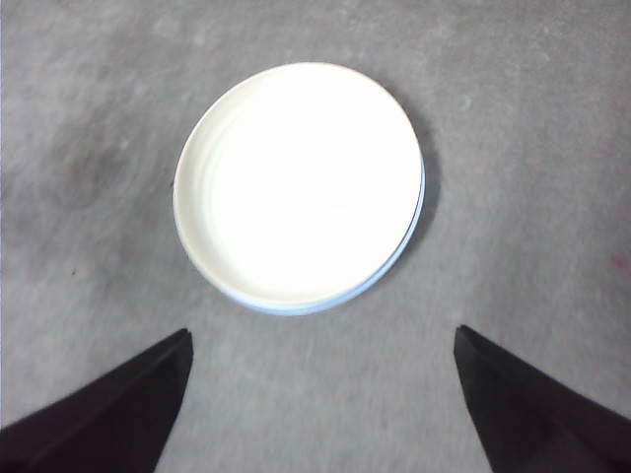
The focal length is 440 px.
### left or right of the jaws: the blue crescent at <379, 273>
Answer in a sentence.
Aligning the TCP with the blue crescent at <379, 273> requires a shift to the right.

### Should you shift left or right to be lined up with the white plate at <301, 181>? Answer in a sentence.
The white plate at <301, 181> is positioned to the gripper's left.

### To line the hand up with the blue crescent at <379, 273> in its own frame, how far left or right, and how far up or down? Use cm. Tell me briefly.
Move the gripper 4.0cm right and 7.2cm down.

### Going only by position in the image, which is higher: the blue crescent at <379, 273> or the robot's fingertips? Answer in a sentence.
In the image, the blue crescent at <379, 273> appears higher than the robot's fingertips.

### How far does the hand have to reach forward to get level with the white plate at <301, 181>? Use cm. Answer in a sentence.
The forward distance from the fingertips along the tool axis to the white plate at <301, 181> is 27.0cm.

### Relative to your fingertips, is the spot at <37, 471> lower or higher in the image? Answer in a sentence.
The spot at <37, 471> is lower in the image.

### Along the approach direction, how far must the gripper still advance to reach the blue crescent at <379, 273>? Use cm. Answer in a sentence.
Along the tool axis, the blue crescent at <379, 273> sits beyond the tool tip by 18.9cm.

